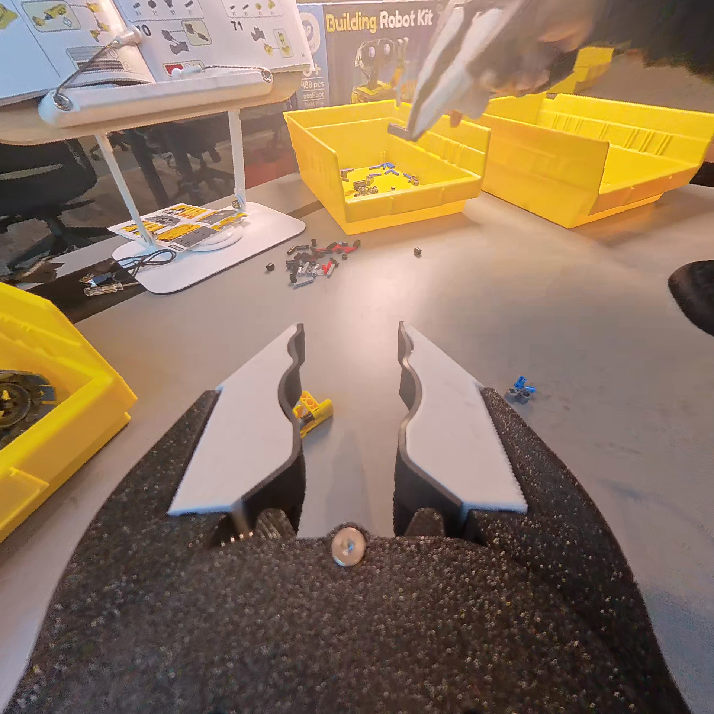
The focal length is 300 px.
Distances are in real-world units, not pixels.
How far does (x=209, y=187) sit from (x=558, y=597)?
282.8cm

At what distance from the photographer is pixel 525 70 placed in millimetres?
283

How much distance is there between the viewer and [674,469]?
190 mm

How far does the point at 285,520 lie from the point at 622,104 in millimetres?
715

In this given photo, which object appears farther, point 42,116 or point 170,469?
point 42,116

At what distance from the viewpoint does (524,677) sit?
1.54 inches

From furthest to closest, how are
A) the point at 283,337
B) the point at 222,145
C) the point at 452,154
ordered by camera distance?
the point at 222,145 > the point at 452,154 > the point at 283,337

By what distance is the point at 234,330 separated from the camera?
11.61 inches

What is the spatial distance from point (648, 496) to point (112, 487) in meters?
0.333

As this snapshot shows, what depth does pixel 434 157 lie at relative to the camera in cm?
47.9

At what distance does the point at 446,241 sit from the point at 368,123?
33.8cm

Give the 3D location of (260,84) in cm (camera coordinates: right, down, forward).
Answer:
(-10.3, -29.0, 31.9)

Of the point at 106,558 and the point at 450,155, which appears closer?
the point at 106,558

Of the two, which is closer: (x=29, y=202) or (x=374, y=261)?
(x=374, y=261)

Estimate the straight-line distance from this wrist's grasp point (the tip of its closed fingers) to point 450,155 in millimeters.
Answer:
438

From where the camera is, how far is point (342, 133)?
1.821 feet

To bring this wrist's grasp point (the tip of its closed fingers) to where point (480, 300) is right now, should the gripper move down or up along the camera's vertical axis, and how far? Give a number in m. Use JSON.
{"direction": "up", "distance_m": 0.044}

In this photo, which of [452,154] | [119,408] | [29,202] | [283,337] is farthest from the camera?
[29,202]

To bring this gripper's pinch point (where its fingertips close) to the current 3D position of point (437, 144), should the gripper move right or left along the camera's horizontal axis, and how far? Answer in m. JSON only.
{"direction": "right", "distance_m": 0.127}

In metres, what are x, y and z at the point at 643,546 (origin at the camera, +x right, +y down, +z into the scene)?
(0.156, 0.103, 0.163)

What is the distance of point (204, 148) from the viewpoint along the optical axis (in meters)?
1.944

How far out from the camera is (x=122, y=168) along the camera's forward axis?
112.70 inches

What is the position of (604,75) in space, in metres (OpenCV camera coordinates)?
(0.711, -0.809, 0.862)

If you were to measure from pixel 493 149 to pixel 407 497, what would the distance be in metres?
0.548

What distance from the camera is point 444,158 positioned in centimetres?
46.7

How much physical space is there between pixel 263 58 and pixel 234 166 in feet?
0.406

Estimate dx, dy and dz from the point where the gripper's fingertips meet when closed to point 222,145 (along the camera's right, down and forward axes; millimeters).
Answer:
(-1028, -1600, 2138)
